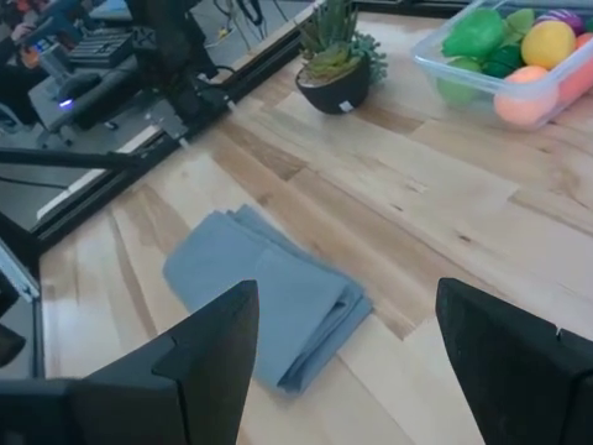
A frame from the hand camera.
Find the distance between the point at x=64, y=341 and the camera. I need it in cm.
50.1 centimeters
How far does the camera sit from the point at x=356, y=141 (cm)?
50.1 centimeters
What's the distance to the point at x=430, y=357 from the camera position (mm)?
290 millimeters
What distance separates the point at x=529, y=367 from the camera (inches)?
2.6 inches
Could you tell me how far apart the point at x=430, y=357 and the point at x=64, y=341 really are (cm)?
44.1 centimeters
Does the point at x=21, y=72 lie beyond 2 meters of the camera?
Yes
